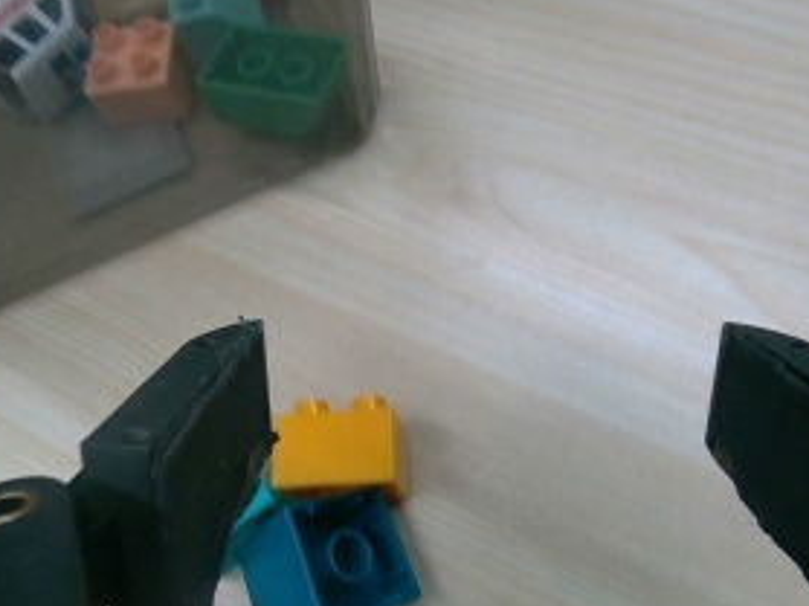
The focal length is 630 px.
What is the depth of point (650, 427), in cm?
18.5
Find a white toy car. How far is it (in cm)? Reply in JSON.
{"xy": [7, 36], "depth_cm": 13.9}
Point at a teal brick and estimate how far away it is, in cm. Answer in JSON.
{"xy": [274, 71], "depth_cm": 18.7}
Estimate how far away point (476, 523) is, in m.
0.18
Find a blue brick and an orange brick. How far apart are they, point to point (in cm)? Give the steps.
Blue brick: at (326, 561), depth ≈ 15.7 cm
Orange brick: at (137, 76), depth ≈ 16.5 cm
Offset across the image ≈ 13.4 cm
Depth offset = 16.5 - 15.7 = 0.8 cm
Distance = sqrt(offset across the image^2 + depth offset^2) = sqrt(13.4^2 + 0.8^2) = 13.4 cm
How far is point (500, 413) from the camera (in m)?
0.19
